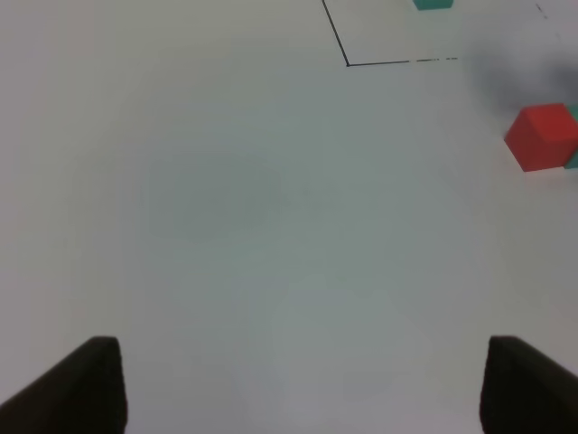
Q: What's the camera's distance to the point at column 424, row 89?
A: ~43 cm
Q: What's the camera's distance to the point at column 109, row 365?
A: ~10 cm
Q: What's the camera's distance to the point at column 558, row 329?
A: ~32 cm
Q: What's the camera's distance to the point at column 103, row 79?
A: ~40 cm
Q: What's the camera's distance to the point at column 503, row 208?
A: ~37 cm
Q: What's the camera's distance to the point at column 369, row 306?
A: ~32 cm
